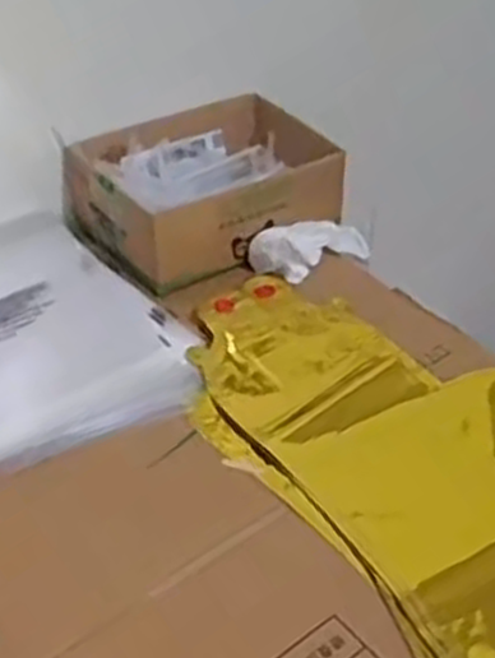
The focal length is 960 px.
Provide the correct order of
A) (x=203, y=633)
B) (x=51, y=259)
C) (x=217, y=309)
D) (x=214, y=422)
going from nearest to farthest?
(x=203, y=633)
(x=214, y=422)
(x=217, y=309)
(x=51, y=259)

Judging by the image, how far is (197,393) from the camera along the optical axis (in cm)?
65.3

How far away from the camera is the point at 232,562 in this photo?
1.807 feet

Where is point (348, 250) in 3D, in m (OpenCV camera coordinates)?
(0.086, -0.065, 0.810)

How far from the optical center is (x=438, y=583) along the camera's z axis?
0.538 metres

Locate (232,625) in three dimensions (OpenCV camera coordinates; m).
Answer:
(-0.008, 0.162, 0.518)

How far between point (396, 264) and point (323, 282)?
0.812 m

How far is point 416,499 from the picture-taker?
1.926 ft

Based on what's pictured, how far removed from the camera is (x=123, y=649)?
502 millimetres

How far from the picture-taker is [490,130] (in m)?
1.369

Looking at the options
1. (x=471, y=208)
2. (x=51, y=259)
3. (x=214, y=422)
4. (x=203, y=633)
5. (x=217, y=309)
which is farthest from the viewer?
(x=471, y=208)

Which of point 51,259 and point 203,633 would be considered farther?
point 51,259

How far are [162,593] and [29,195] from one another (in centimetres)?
36.4

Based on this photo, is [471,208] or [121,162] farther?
[471,208]

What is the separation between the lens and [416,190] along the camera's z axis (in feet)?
4.850

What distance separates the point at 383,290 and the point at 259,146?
19.6cm

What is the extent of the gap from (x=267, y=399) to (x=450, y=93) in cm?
84.4

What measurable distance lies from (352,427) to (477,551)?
0.379ft

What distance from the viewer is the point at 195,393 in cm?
65.4

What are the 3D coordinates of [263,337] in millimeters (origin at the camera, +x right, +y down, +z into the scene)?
(12, 7, 696)

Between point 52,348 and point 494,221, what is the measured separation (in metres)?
0.836

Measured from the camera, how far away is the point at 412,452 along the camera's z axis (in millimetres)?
617

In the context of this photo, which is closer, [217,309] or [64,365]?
[217,309]
